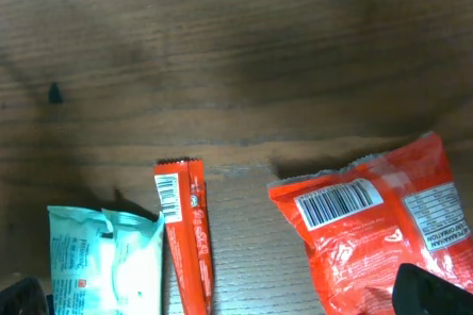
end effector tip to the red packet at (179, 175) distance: 5.7 inches
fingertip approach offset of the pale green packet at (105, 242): 4.5 inches
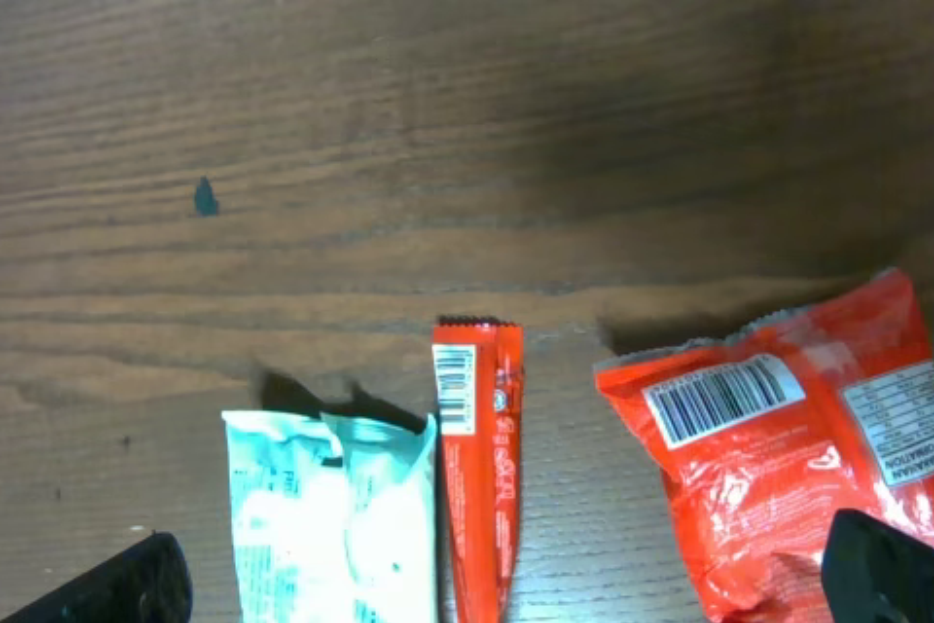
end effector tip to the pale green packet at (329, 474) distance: 5.4 inches
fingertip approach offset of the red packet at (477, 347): 5.4 inches
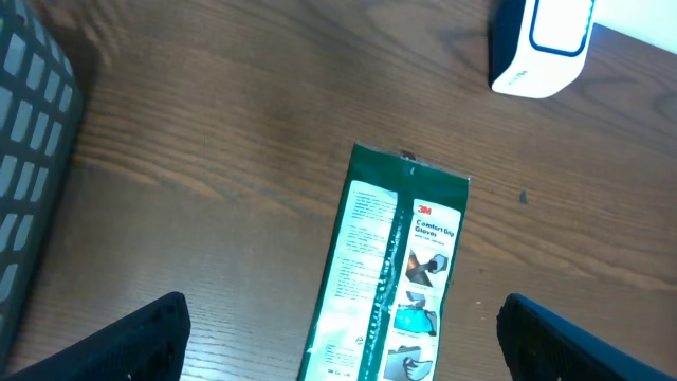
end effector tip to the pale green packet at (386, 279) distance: 10.5 inches
